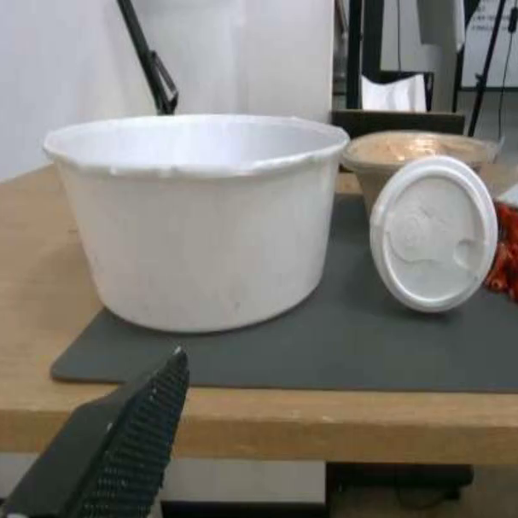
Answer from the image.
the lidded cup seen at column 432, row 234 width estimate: 9.2 centimetres
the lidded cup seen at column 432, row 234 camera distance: 30.1 centimetres
